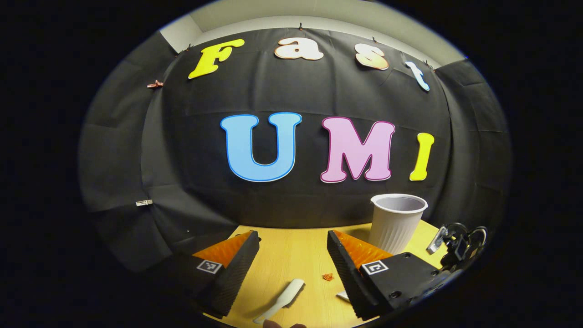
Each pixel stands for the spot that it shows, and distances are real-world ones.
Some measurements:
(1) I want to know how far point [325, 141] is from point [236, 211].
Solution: 501 millimetres
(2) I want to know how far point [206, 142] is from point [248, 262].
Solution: 539 millimetres
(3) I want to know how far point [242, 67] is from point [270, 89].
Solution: 199 millimetres
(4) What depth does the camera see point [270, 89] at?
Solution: 466 millimetres
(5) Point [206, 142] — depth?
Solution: 498 millimetres
